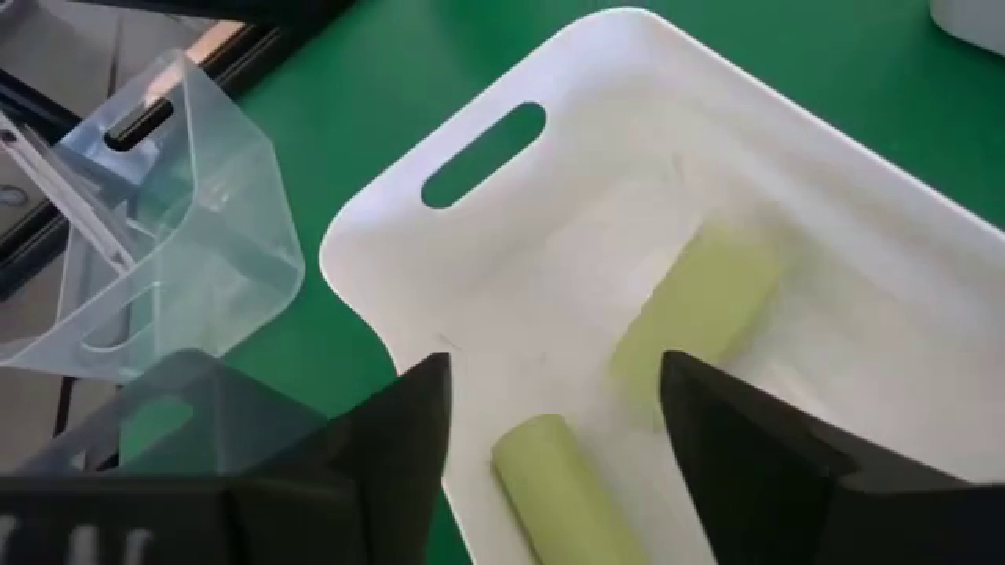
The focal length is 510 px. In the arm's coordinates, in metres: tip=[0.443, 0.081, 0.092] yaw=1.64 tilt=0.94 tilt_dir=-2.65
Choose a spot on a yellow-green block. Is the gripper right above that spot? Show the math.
Yellow-green block: pixel (581, 534)
Going straight down, the gripper lands at: (658, 443)
Offset right in the picture ≈ -0.018 m
Offset up in the picture ≈ -0.030 m
Picture right, in the arm's axes = (cos(yaw), sin(yaw)) = (cos(1.64), sin(1.64)) = (-0.069, 0.998)
Picture up, in the arm's axes = (-sin(yaw), cos(yaw)) = (-0.998, -0.069)
Move = offset right * picture right + offset up * picture up = -0.018 * (-0.069, 0.998) + (-0.030) * (-0.998, -0.069) = (0.031, -0.016) m
Goal = tip + move = (0.443, 0.081) + (0.031, -0.016) = (0.474, 0.065) m
Distance to move = sqrt(0.031^2 + (-0.016)^2) = 0.035 m
Lined up (within 0.02 m)? 0.035 >= 0.02, so no
